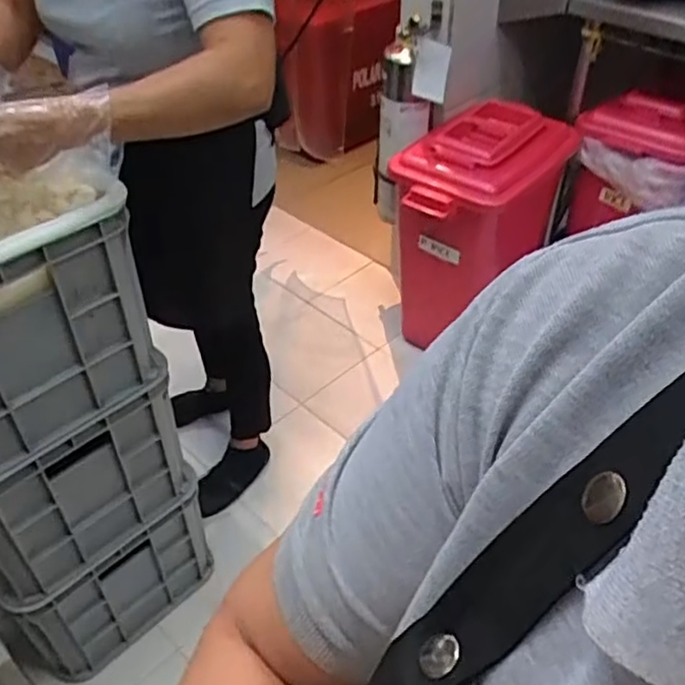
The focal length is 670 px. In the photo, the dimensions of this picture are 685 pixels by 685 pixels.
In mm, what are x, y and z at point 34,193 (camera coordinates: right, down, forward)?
(-387, -187, 844)

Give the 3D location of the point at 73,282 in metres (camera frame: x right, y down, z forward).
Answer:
(-0.336, -0.075, 0.840)

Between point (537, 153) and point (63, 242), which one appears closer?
point (63, 242)

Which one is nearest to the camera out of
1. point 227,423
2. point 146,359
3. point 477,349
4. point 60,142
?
point 477,349

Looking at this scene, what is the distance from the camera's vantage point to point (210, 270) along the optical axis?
1.146 metres

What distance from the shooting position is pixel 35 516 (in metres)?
1.006

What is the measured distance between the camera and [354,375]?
1.918m

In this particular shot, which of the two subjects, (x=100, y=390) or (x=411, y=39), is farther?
(x=411, y=39)

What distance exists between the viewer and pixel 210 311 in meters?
1.231

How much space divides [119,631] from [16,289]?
2.685 feet

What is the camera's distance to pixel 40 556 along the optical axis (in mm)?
1053

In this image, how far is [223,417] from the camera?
179.2 cm

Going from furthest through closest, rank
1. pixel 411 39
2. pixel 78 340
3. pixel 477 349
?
1. pixel 411 39
2. pixel 78 340
3. pixel 477 349

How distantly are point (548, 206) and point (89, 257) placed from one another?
1217mm

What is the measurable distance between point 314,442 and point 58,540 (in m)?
0.773

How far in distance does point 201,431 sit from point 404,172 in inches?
33.03

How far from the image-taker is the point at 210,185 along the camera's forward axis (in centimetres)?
97.7

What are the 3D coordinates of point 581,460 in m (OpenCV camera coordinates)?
(0.070, 0.034, 0.197)

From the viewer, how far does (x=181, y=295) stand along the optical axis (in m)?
1.155

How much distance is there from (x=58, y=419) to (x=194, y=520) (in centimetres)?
48.3

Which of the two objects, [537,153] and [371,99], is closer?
[537,153]

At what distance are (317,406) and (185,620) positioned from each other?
643mm

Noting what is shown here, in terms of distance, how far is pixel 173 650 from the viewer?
1.364m
